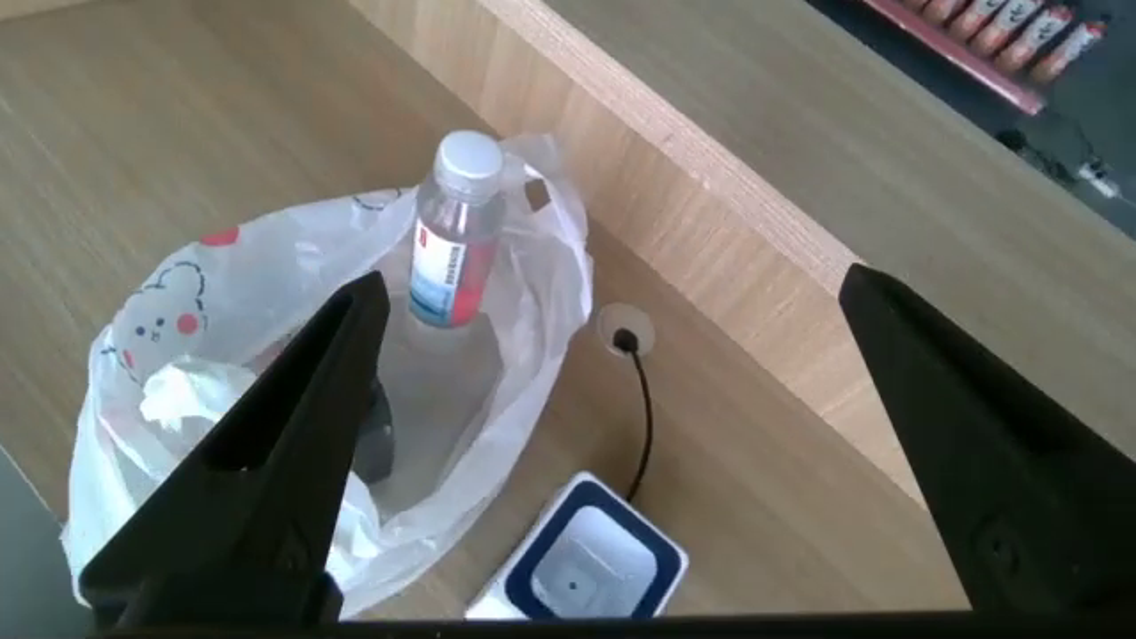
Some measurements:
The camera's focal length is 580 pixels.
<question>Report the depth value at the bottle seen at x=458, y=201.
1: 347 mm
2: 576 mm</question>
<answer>1</answer>
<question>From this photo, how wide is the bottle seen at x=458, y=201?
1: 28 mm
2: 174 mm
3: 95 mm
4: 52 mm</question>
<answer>4</answer>
